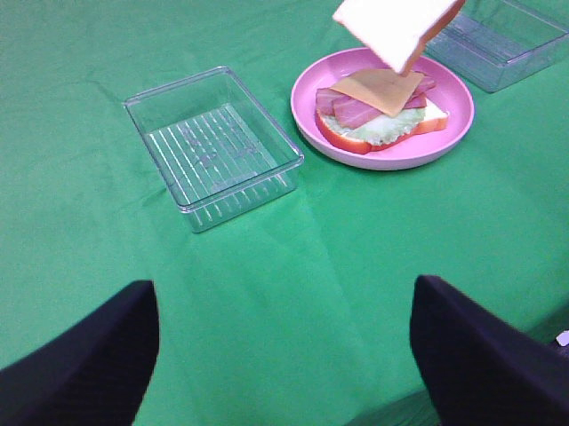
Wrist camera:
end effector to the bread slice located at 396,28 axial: 0.357 metres
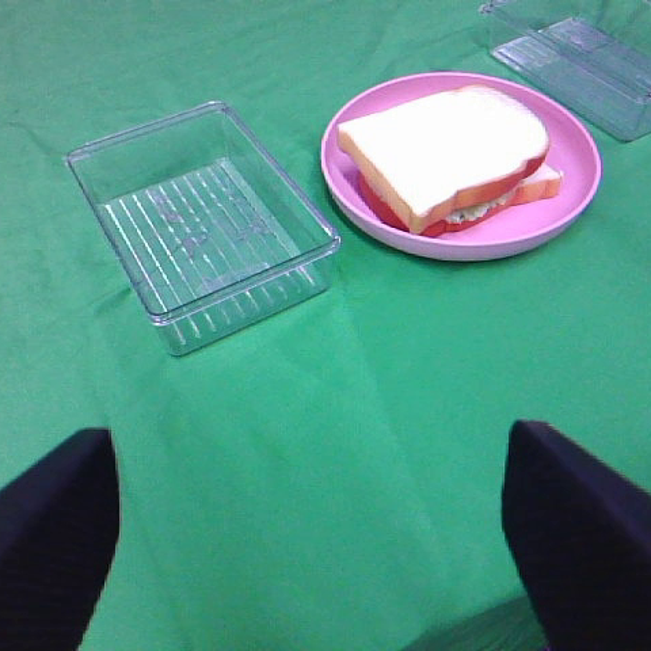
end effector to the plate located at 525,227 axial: 0.378 metres
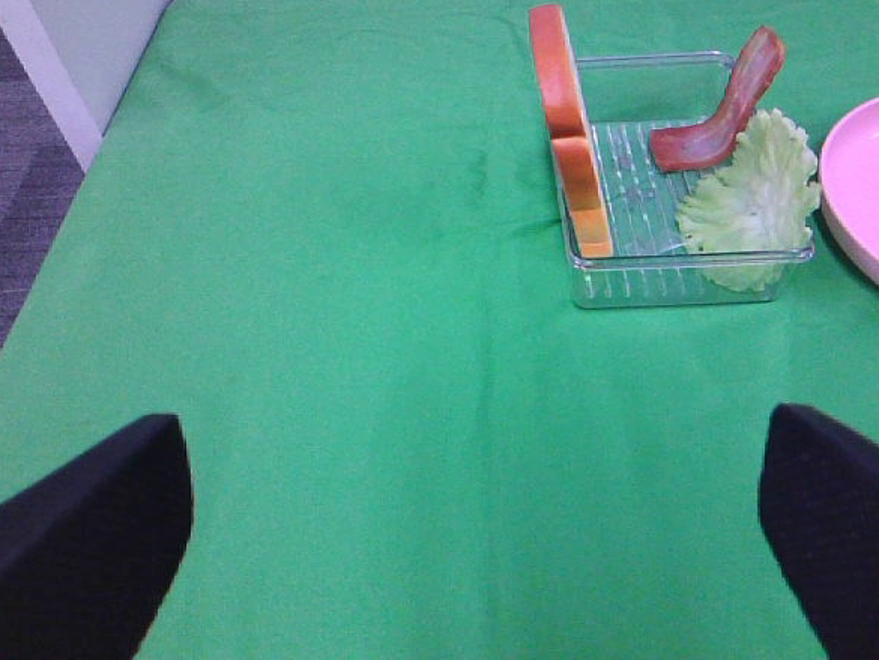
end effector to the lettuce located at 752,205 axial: 0.348 metres
